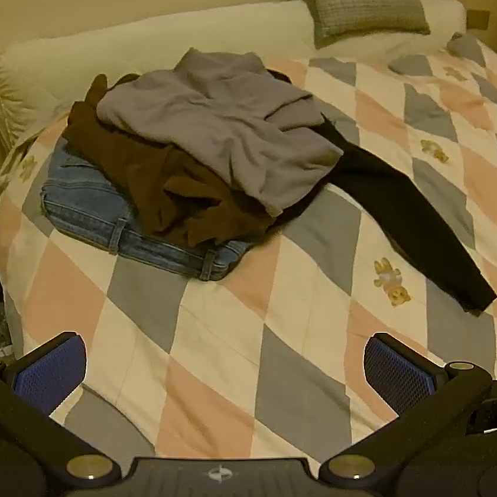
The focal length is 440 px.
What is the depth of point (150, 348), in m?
0.572
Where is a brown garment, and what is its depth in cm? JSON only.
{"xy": [181, 201], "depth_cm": 58.6}
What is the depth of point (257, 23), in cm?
103.2
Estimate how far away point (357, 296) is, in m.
0.625
